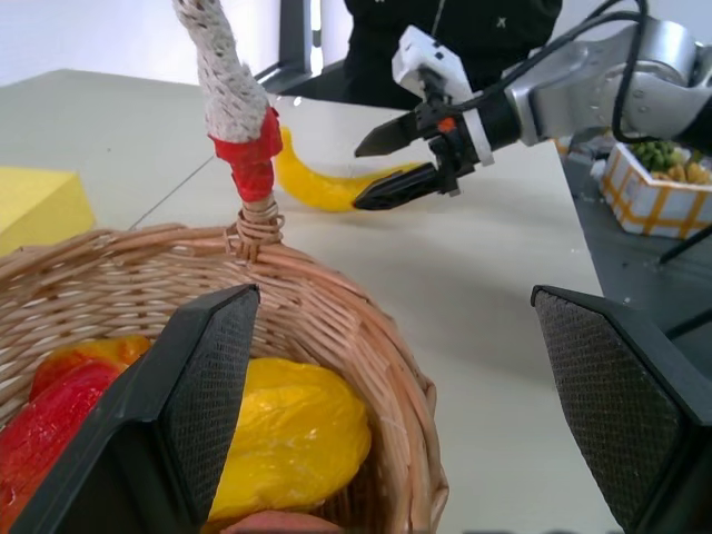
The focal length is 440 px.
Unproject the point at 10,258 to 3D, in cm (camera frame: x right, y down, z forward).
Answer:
(-14.2, -0.4, 17.8)

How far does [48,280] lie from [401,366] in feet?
0.52

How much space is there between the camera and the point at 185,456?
64mm

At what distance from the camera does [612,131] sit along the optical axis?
1.014 ft

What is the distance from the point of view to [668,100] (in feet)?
0.93

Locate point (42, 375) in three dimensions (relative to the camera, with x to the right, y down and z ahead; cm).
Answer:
(-14.2, 4.9, 19.6)

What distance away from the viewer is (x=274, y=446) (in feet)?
0.55

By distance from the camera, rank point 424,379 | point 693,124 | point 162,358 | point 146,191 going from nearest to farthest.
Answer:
point 162,358 → point 424,379 → point 693,124 → point 146,191

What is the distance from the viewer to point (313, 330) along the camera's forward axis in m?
0.20

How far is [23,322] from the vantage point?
193 mm

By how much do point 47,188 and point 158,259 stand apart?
20.1cm

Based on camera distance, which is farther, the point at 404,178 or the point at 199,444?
the point at 404,178

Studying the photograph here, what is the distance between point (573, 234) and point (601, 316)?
369mm

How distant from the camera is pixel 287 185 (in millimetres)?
384

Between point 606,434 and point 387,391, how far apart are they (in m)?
0.09

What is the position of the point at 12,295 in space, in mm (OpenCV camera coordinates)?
(-145, 11, 183)

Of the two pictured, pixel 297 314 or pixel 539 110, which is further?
pixel 539 110

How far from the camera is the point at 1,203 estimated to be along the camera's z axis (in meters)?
0.31

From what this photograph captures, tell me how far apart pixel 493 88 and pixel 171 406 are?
0.34 metres

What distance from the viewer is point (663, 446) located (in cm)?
6.1

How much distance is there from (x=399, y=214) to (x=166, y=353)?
0.36 m

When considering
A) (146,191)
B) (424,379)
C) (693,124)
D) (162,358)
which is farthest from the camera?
(146,191)

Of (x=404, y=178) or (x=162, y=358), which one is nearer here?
(x=162, y=358)
